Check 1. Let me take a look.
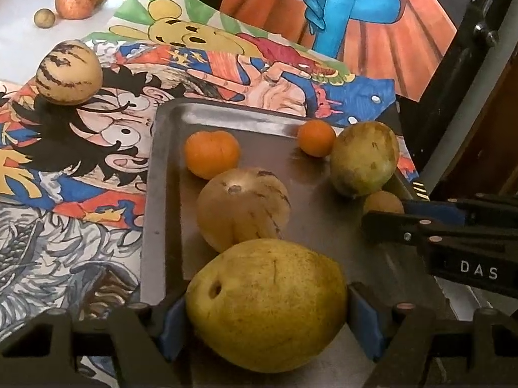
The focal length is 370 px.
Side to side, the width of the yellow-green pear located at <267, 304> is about 2 inches.
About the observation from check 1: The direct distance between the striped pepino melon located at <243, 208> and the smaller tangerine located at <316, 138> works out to 6 inches.
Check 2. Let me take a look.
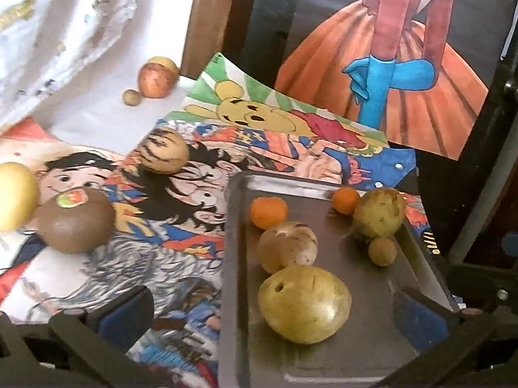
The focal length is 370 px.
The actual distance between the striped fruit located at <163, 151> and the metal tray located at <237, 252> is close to 6 inches.
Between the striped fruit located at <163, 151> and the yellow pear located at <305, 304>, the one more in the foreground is the yellow pear.
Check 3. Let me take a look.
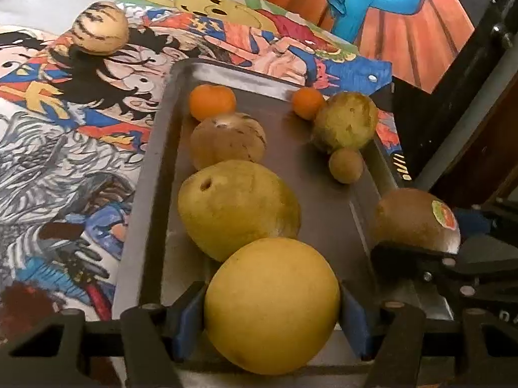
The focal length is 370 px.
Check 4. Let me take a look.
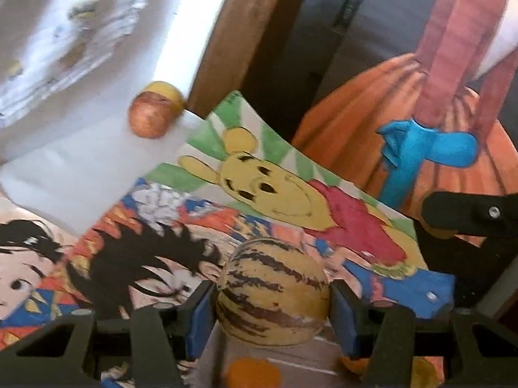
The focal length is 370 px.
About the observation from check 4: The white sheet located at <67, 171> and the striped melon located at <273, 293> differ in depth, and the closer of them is the striped melon.
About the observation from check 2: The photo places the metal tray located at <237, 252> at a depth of 12 inches.
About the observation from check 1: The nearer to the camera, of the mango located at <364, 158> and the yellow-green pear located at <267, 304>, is the yellow-green pear.
